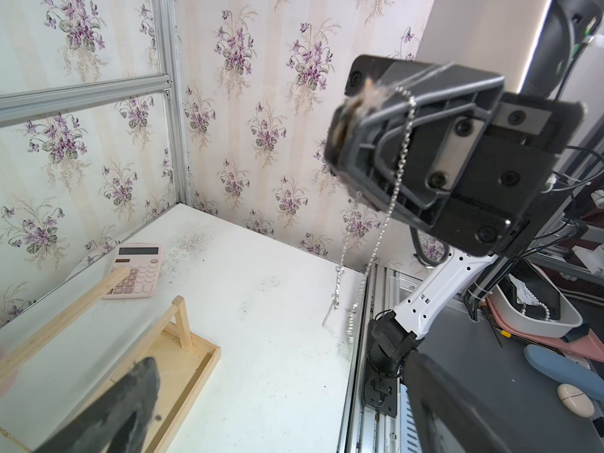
dist pixel (450,56) to pixel (282,114) (inches) = 25.1
pixel (450,56) camera distance (inches) = 5.2
pixel (282,114) or pixel (221,223) farther away = pixel (221,223)
